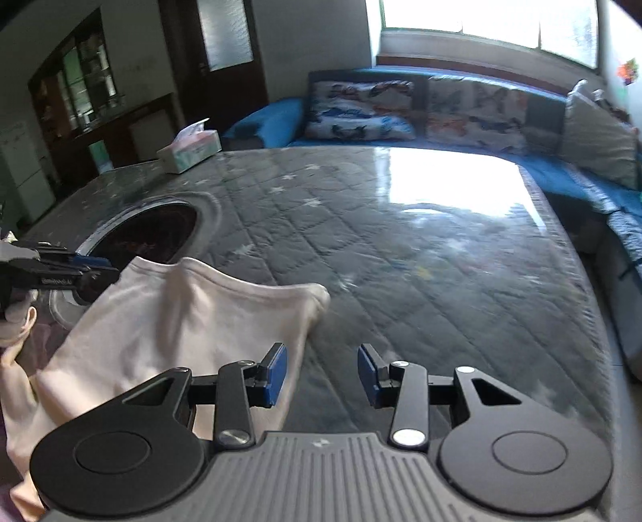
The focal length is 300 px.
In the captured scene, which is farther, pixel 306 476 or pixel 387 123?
pixel 387 123

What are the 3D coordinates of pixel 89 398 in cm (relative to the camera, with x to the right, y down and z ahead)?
(-21.2, 10.9, 19.5)

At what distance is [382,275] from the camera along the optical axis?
10.95 inches

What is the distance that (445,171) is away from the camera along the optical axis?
0.427 meters

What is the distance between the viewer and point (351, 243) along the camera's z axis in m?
0.318

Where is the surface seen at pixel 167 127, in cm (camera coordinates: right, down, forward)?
(-138.0, -136.2, 218.8)

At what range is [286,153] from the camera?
1.772 feet

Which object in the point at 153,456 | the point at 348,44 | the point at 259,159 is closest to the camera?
the point at 153,456

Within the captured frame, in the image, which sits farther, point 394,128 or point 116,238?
point 394,128

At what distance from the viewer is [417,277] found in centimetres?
27.0

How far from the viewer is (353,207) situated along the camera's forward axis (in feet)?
1.210

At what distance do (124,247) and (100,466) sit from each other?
0.446 m

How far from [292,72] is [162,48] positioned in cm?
125.8

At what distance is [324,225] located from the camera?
1.139ft

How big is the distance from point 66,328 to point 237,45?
261.7 cm

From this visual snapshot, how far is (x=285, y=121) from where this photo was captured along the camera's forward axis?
4.695 ft

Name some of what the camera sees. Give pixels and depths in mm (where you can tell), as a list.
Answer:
- metal ring [148,233]
- pastel wrapper [190,150]: 552 mm
- cream-coloured soft cotton garment [173,321]: 257 mm
- glossy clear sheet [401,257]
- blue sofa [277,120]: 1355 mm
- bright window [489,24]

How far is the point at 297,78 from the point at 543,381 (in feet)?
7.022
